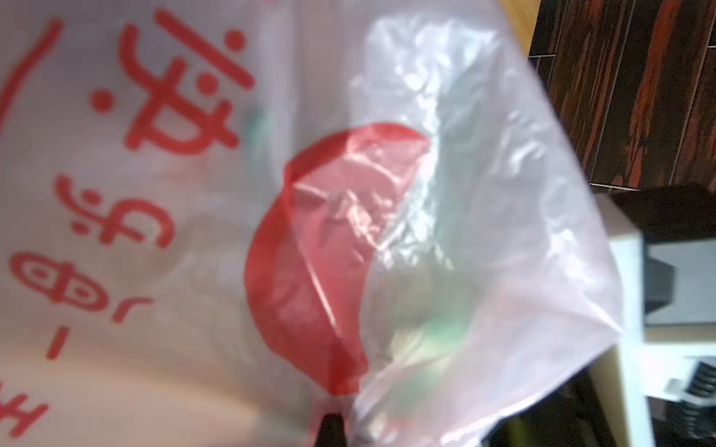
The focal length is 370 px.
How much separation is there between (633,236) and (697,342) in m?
0.039

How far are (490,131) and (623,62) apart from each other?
0.809m

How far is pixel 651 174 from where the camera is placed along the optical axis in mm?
649

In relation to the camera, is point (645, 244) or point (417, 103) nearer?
point (417, 103)

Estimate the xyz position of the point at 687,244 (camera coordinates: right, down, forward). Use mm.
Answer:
(79, 5, 92)

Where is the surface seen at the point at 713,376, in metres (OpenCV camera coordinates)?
(0.113, 0.046, 0.122)

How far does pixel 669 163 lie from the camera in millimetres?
637

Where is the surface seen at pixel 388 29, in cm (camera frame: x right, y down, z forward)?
(0.5, -2.7, 5.6)

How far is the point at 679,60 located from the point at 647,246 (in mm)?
759

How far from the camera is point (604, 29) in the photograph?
2.305 feet

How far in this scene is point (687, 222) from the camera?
9.8 cm

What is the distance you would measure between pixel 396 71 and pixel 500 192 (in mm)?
26

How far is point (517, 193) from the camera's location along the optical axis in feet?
0.212

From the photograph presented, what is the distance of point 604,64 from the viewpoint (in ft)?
2.293

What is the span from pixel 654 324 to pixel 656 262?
2.3 cm

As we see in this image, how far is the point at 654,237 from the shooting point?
0.095 meters

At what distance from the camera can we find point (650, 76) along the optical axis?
659mm

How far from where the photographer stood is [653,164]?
2.128 ft
